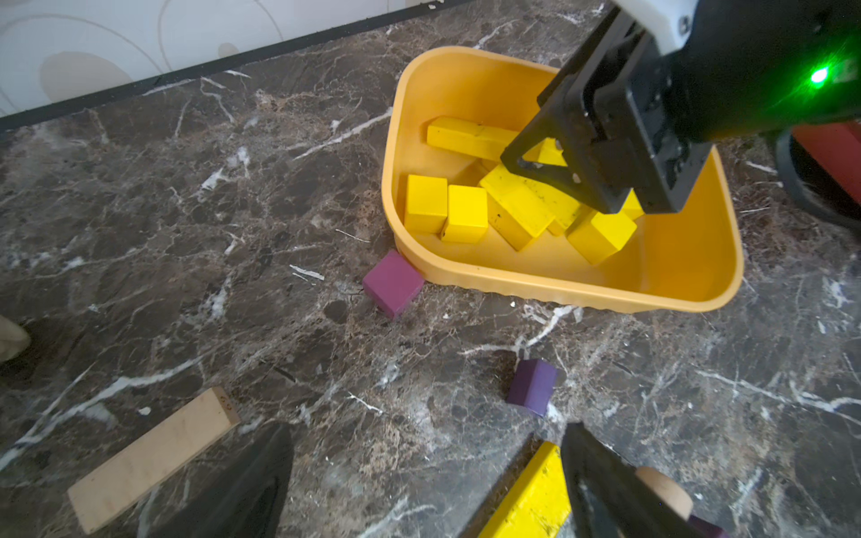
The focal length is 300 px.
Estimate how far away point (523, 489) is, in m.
0.187
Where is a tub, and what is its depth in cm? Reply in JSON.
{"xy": [581, 290], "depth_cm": 17.3}
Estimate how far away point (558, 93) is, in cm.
15.0
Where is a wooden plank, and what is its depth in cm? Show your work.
Position in the image: (153, 458)
Opposite edges: (138, 438), (166, 479)
Size in the image = √((166 - 138)² + (479 - 438)²) = 50 px
Real size ≈ 2.6 cm
Distance = focal length × real size / size in the image = 300 × 2.6 / 50 = 15.6 cm
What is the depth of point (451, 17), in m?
0.328
